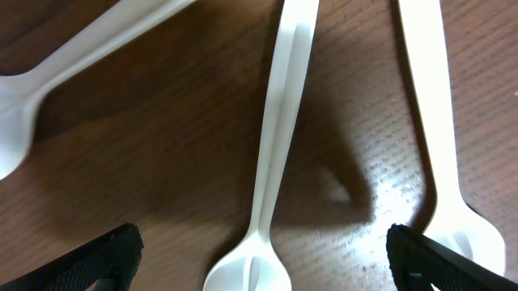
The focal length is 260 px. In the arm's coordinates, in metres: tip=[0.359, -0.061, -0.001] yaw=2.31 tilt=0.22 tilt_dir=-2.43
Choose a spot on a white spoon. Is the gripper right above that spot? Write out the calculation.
White spoon: pixel (461, 230)
Where the gripper would land: (258, 226)
Gap right in the picture ~ 0.080 m
Gap up in the picture ~ -0.001 m
Picture right, in the arm's axes = (cos(yaw), sin(yaw)) = (cos(2.31), sin(2.31)) = (-0.674, 0.739)
Picture up, in the arm's axes = (-sin(yaw), cos(yaw)) = (-0.739, -0.674)
Move = gap right * picture right + gap up * picture up = 0.080 * (-0.674, 0.739) + (-0.001) * (-0.739, -0.674) = (-0.053, 0.060) m
Goal = tip + move = (0.359, -0.061) + (-0.053, 0.060) = (0.306, -0.001) m
Length of the move = sqrt((-0.053)**2 + 0.060**2) = 0.080 m
Lined up (within 0.02 m)? 0.080 >= 0.02, so no
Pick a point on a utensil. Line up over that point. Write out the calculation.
Utensil: pixel (133, 15)
Where the gripper would land: (258, 226)
Gap right in the picture ~ -0.041 m
Gap up in the picture ~ 0.075 m
Picture right, in the arm's axes = (cos(yaw), sin(yaw)) = (cos(2.31), sin(2.31)) = (-0.674, 0.739)
Picture up, in the arm's axes = (-sin(yaw), cos(yaw)) = (-0.739, -0.674)
Move = gap right * picture right + gap up * picture up = -0.041 * (-0.674, 0.739) + 0.075 * (-0.739, -0.674) = (-0.028, -0.081) m
Goal = tip + move = (0.359, -0.061) + (-0.028, -0.081) = (0.331, -0.142) m
Length of the move = sqrt((-0.028)**2 + (-0.081)**2) = 0.086 m
Lined up before the move (within 0.02 m)? 0.086 >= 0.02, so no
